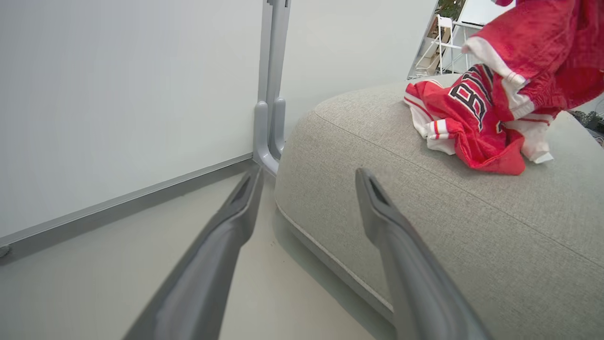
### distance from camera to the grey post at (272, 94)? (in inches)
I'd estimate 26.5in.

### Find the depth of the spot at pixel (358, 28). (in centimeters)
The depth is 77.9cm.

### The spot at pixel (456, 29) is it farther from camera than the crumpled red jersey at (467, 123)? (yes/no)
Yes

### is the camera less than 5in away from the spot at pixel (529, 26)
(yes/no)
No

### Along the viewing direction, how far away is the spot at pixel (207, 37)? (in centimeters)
About 47.5cm.

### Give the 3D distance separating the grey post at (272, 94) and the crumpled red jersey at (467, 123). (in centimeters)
The distance is about 52.2cm.

